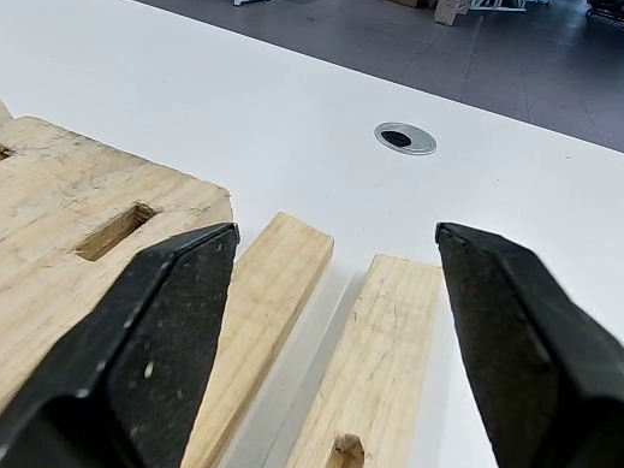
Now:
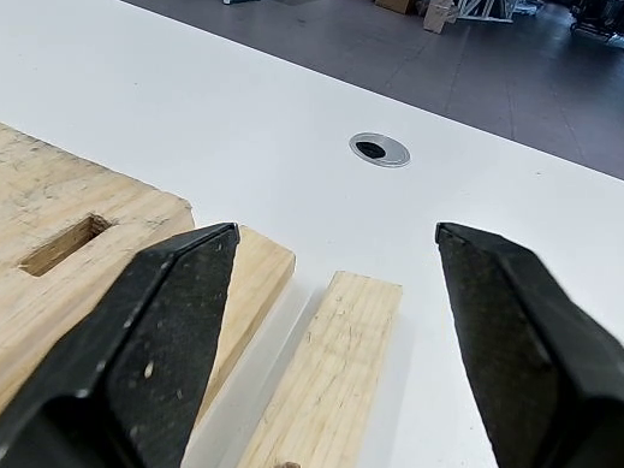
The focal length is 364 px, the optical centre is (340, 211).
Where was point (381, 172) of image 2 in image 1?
[408, 160]
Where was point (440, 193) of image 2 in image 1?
[469, 179]
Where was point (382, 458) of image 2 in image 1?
[433, 437]
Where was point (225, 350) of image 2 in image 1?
[276, 329]
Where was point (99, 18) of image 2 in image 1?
[122, 20]
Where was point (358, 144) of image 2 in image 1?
[384, 134]
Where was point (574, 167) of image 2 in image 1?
[604, 151]
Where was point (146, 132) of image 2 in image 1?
[176, 128]
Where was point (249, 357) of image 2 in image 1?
[294, 340]
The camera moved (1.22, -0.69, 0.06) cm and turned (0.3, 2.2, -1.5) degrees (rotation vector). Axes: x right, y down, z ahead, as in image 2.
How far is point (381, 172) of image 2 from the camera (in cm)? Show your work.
Same point in image 1: (408, 160)
Lens distortion: small
Without the rotation = (408, 160) rotated by (-0.3, -2.2, 1.5) degrees = (395, 164)
Shift in x = 395 − 381 = 14 px
Pixels from centre = 395 − 340 = 55 px
Depth = (focal length × move right − pixels from centre × move ahead) / shift = (364 × 1.22 − 55 × 0.06) / 14 = (444.08 − 3.3) / 14 = 440.78 / 14 = 31.5 cm
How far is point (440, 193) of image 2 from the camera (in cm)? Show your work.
Same point in image 1: (469, 179)
Lens distortion: small
Without the rotation = (469, 179) rotated by (-0.3, -2.2, 1.5) degrees = (454, 184)
Shift in x = 454 − 440 = 14 px
Pixels from centre = 454 − 340 = 114 px
Depth = (focal length × move right − pixels from centre × move ahead) / shift = (364 × 1.22 − 114 × 0.06) / 14 = (444.08 − 6.84) / 14 = 437.24 / 14 = 31.2 cm
